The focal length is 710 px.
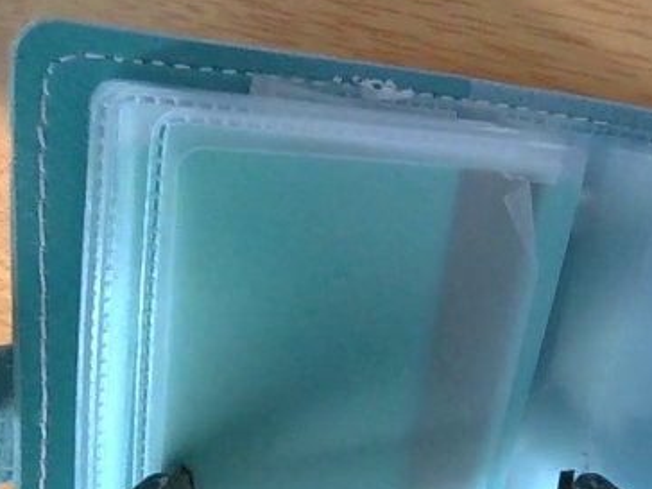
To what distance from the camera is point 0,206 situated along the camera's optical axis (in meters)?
0.171

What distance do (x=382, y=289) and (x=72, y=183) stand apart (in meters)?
0.038

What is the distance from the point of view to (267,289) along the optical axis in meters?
0.084

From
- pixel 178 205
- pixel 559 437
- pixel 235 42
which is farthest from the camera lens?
pixel 235 42

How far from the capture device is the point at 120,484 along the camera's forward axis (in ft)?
0.301

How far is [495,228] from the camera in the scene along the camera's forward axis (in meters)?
0.089

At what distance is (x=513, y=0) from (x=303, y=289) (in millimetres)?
56

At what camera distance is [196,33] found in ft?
0.440

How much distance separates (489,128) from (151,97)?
0.134 feet

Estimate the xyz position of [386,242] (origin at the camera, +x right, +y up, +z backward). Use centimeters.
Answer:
(0.7, 0.0, -8.5)

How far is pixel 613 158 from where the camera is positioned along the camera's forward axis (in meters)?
0.093

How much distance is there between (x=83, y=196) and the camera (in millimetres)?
82

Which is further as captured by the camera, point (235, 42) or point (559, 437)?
point (235, 42)

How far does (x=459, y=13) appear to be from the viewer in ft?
0.361

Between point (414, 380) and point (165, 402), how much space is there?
32 mm

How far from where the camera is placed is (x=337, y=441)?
0.094 metres

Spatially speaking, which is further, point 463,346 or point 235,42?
point 235,42

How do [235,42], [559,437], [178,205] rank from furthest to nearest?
1. [235,42]
2. [559,437]
3. [178,205]

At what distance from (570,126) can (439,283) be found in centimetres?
2.9

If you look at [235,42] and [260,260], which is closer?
[260,260]

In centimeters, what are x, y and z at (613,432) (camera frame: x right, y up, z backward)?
(4.1, -2.7, -9.8)

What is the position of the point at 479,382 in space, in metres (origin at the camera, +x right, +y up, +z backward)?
(0.021, -0.019, -0.096)
